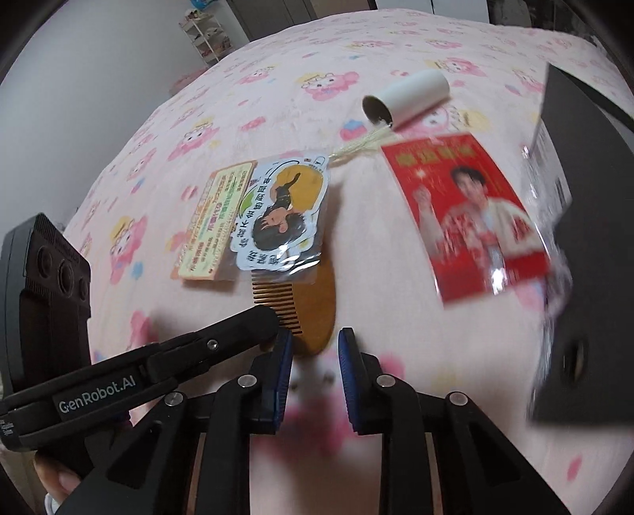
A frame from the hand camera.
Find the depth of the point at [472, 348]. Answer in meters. about 0.103m
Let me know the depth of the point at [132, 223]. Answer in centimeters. about 25.1cm
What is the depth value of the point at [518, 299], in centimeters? about 10.3cm
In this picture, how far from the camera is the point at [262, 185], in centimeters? about 16.6cm
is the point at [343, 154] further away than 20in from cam no
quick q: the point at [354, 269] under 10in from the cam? yes
